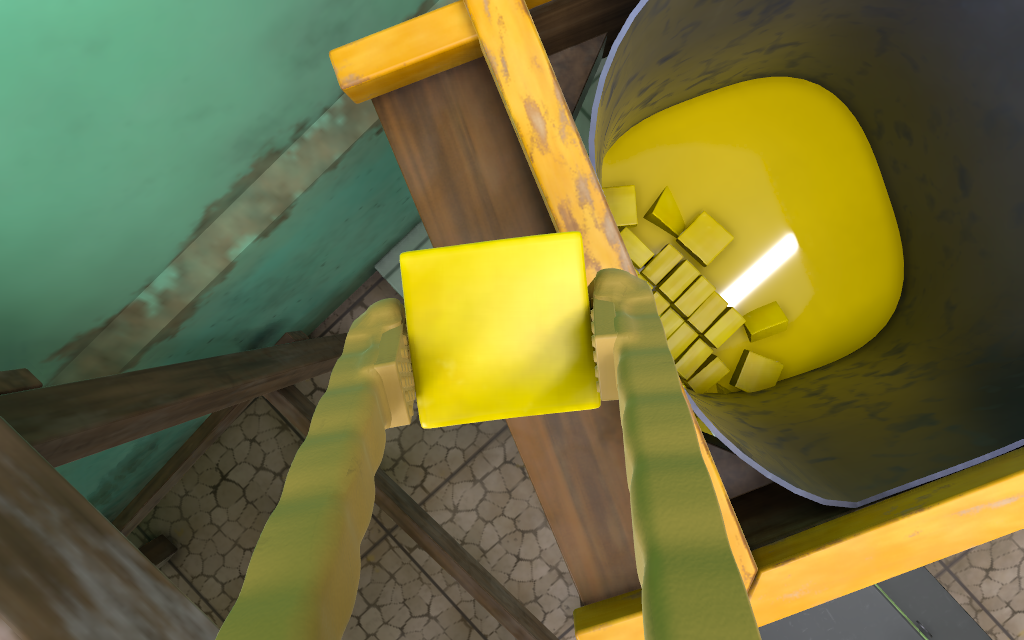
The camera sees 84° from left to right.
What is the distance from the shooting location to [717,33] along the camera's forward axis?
1.710 ft

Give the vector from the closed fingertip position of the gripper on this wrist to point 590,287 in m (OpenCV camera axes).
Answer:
(0.025, -0.011, -0.009)

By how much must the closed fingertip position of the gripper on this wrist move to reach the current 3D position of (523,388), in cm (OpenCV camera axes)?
(0.6, 1.7, -1.6)

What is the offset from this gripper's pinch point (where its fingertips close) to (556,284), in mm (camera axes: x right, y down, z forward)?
(15, -11, -17)

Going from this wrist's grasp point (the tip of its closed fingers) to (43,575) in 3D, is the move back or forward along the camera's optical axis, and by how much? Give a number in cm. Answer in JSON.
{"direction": "forward", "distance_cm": 9.4}

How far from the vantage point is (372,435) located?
122 millimetres

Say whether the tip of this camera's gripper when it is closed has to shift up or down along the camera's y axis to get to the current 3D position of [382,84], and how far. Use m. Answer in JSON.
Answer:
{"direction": "up", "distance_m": 0.164}

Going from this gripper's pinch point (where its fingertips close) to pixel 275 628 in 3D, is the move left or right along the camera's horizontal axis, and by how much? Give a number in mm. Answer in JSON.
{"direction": "left", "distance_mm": 27}

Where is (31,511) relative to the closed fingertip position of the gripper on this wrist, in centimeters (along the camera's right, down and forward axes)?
(-23.8, 9.4, 11.4)

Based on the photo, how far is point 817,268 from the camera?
704 mm

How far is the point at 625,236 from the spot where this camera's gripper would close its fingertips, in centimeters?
54.9

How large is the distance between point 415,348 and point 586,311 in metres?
0.048

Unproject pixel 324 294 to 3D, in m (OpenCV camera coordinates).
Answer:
(-0.340, -0.046, 1.041)

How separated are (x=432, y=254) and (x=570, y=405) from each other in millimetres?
56

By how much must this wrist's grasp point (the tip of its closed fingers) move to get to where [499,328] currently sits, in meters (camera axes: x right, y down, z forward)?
(-0.001, 0.001, -0.017)

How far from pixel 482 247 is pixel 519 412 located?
0.152 ft

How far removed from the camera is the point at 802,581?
0.370 m

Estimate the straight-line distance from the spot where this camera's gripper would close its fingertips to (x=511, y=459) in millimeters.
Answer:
1053

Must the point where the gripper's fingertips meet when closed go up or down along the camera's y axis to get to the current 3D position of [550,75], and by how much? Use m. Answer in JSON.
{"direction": "up", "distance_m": 0.157}

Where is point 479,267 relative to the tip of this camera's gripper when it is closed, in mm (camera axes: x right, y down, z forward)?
(-6, -16, -17)
